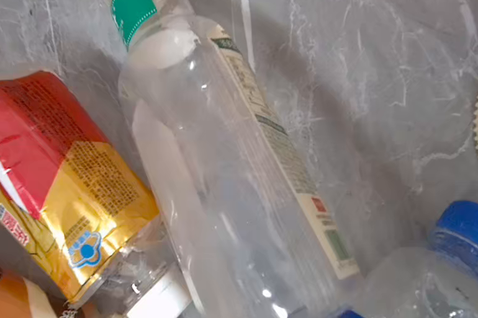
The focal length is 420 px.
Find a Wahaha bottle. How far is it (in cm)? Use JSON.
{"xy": [268, 266], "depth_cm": 15.7}
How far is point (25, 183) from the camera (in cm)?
17.4
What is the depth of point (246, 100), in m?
0.17
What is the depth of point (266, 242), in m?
0.16
